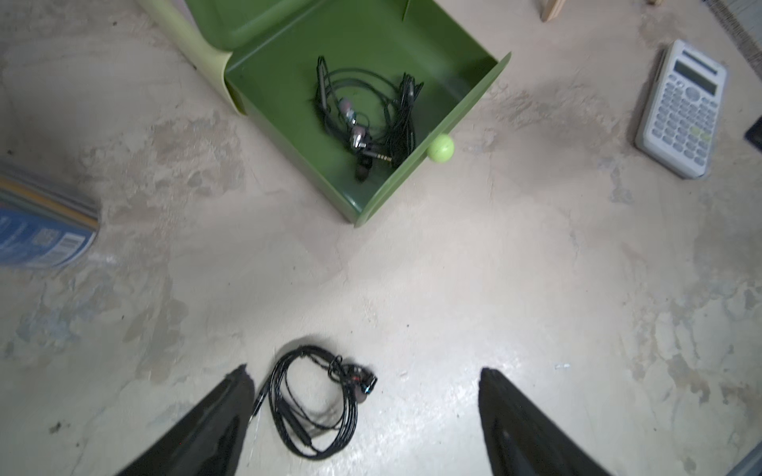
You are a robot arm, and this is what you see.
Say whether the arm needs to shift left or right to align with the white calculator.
Right.
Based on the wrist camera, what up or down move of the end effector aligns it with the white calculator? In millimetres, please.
53 mm up.
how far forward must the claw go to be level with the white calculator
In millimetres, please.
264 mm.
